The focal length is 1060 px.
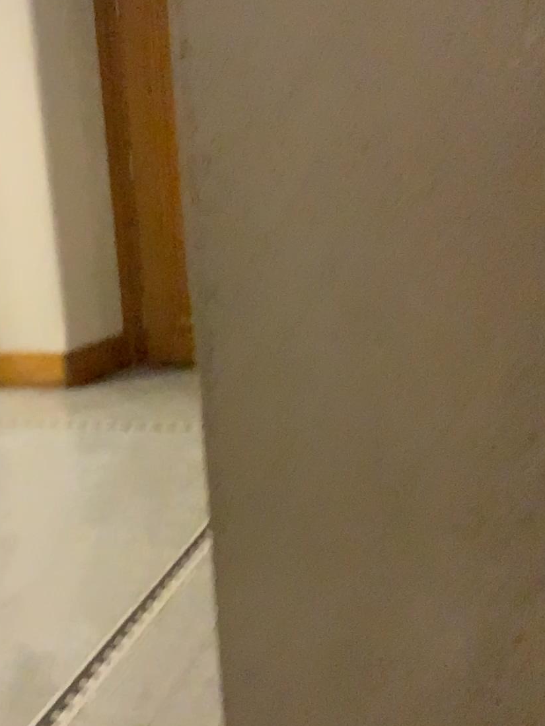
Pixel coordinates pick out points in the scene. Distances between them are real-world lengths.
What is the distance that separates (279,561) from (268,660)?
173mm

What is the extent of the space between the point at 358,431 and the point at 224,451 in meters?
0.21

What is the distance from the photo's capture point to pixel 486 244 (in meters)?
1.44

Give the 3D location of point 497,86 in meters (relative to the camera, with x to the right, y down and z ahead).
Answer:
(0.29, -0.36, 1.39)

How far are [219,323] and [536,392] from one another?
464 millimetres

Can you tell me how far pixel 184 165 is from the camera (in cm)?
152

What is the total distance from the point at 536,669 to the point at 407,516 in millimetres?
293

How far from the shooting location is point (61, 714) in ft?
8.72

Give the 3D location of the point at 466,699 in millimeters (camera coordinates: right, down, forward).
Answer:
(293, 507, 1583)

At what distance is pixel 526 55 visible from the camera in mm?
1375

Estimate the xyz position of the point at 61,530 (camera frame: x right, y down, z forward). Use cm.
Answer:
(-81, 64, 398)

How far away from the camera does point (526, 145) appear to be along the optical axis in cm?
141

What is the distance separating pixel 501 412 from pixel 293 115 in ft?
1.65

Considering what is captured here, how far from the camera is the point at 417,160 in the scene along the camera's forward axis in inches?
56.7

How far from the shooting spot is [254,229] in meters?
1.52

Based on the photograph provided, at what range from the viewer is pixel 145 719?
2627 millimetres

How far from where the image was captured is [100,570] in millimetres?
3580
